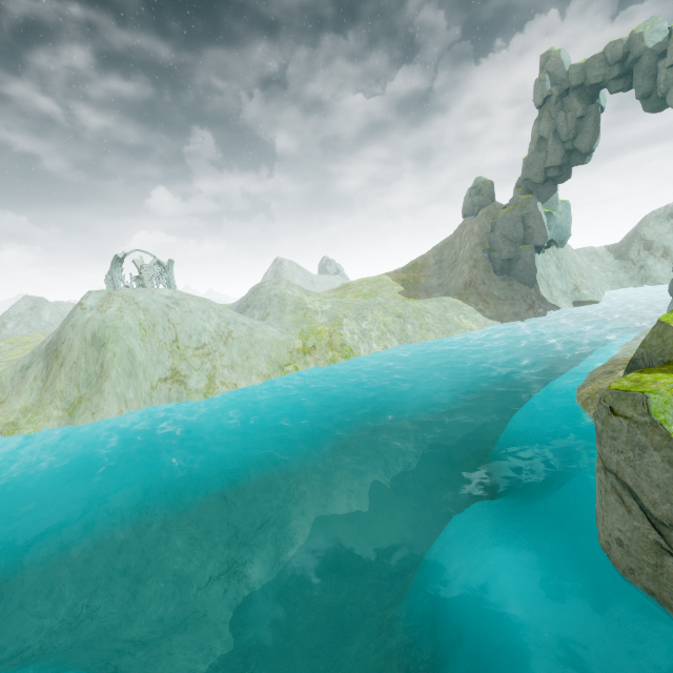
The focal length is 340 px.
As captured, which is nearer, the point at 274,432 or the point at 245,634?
the point at 245,634

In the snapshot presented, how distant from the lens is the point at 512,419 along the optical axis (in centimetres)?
2033

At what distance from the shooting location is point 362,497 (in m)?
20.5

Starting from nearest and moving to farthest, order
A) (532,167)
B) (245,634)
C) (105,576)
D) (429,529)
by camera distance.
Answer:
(245,634), (105,576), (429,529), (532,167)

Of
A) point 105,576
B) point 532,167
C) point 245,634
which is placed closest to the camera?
point 245,634

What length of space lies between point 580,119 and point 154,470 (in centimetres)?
5469

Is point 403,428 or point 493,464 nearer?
point 493,464

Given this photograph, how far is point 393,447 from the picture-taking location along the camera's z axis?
2523 centimetres

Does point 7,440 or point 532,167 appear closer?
point 7,440

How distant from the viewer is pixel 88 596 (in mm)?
15797

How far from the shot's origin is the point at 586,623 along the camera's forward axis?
7430mm

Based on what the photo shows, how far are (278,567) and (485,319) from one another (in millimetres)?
32485

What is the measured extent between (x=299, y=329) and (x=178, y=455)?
49.5ft

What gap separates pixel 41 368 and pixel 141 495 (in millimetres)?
14279

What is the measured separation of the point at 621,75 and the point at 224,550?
55224 mm

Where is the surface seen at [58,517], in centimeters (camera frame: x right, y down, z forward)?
(-1439, 938, 1741)

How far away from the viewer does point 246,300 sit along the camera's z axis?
38344 millimetres

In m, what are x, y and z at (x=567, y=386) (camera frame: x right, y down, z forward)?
(13.41, 2.90, 19.55)

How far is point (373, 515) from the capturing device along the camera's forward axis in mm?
20172

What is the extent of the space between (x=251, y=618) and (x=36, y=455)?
54.2 feet

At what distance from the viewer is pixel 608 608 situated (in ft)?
25.4

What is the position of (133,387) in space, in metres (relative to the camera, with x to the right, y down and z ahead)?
(-14.46, 3.62, 23.91)

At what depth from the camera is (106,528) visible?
1772 cm
